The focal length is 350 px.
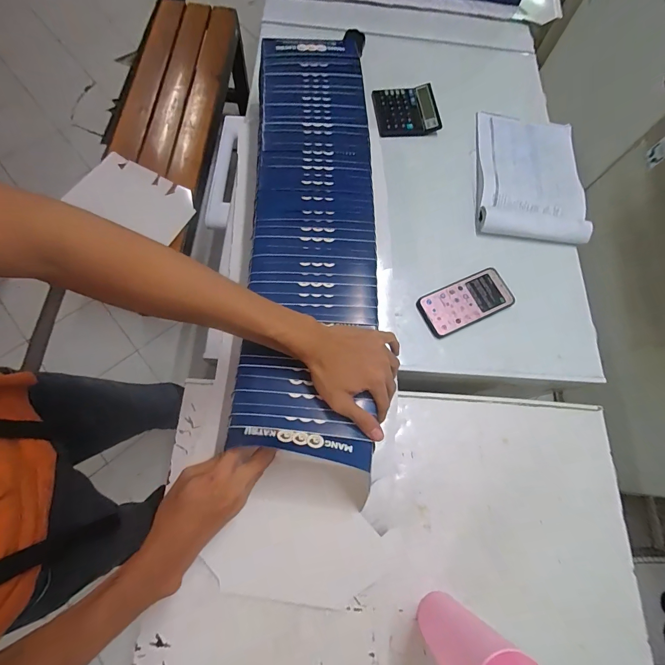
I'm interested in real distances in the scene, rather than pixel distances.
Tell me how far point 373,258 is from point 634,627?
61.9cm

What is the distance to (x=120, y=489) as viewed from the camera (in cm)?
119.3

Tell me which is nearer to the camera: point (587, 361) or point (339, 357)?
point (339, 357)

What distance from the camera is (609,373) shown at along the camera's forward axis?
3.557 ft

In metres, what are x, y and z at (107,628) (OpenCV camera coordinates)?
(-0.210, 0.277, 0.322)

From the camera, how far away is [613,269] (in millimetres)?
1188

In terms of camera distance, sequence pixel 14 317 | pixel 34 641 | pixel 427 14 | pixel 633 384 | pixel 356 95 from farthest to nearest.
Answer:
pixel 14 317
pixel 633 384
pixel 427 14
pixel 356 95
pixel 34 641

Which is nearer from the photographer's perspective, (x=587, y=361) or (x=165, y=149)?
(x=587, y=361)

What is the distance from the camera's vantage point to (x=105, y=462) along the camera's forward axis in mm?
1224

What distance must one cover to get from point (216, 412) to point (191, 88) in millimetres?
1267

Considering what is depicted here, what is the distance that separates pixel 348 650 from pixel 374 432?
290 mm

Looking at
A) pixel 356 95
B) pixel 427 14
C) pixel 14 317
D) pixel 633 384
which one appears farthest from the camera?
pixel 14 317

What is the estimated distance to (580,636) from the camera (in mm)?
494

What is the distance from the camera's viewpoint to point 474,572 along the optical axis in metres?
0.47

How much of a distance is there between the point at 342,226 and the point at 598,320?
1118 millimetres

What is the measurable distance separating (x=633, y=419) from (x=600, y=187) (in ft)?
2.69

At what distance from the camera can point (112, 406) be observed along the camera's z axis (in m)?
0.66

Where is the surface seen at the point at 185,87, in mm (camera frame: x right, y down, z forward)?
(-527, -881, 1243)

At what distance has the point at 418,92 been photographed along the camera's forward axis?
753mm

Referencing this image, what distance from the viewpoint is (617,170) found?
1207mm

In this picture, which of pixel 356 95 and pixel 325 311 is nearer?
pixel 325 311

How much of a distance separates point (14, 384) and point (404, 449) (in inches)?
21.41

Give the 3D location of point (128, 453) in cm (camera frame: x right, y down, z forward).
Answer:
(-73.8, 43.6, 124.8)
